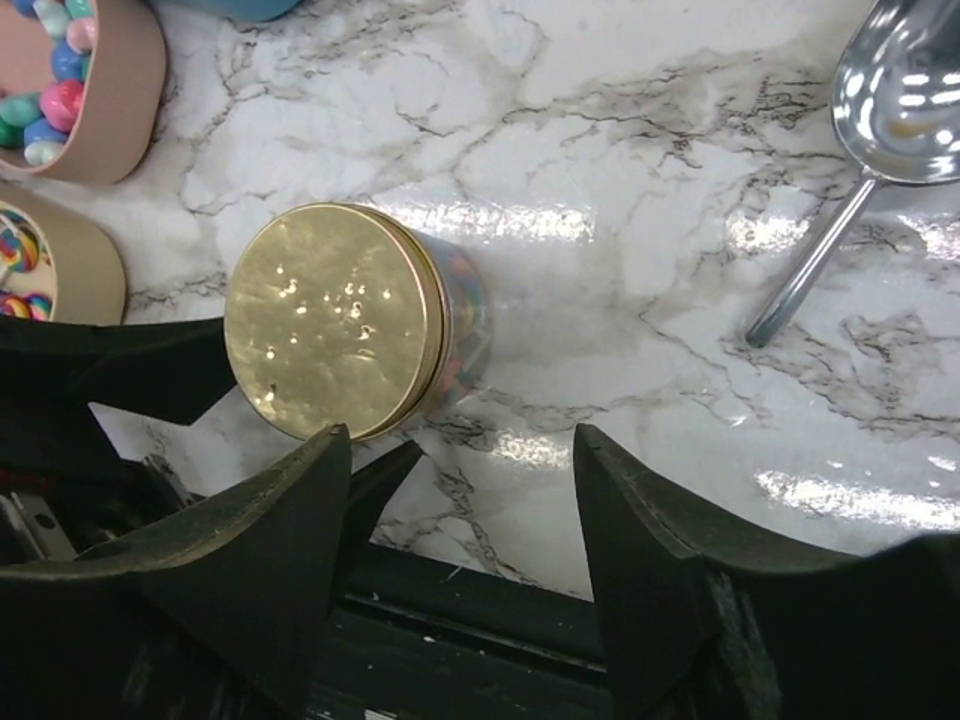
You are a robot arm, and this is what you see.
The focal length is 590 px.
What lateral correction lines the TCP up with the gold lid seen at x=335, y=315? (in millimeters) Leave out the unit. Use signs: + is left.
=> 44
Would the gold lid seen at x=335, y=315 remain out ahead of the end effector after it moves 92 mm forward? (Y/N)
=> N
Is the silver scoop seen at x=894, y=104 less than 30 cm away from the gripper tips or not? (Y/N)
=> Y
